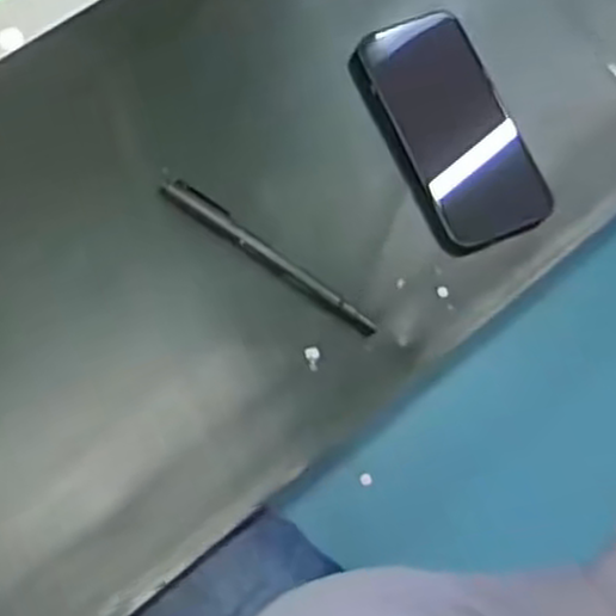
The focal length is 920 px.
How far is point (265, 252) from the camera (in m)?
0.534
